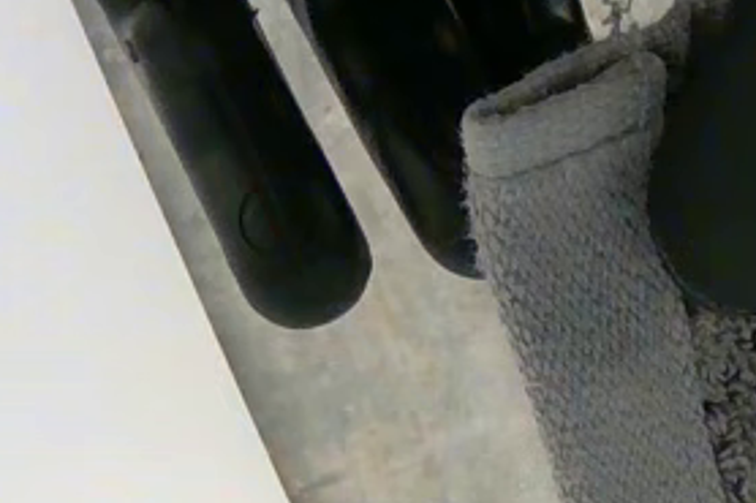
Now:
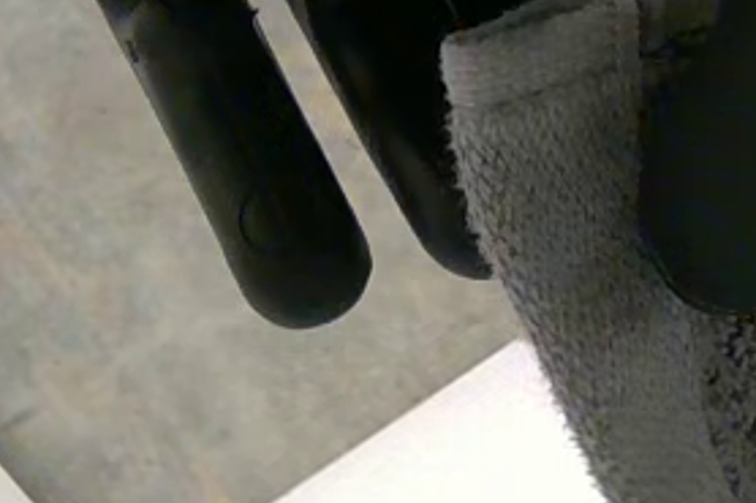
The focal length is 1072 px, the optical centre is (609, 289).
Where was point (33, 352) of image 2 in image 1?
[354, 418]
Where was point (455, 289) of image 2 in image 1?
out of view
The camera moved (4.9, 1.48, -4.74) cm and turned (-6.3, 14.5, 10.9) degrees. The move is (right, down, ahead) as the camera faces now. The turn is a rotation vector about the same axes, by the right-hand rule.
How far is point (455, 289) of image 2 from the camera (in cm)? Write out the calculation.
Same point in image 1: out of view, so can't triangulate
Depth ≈ 71.8 cm
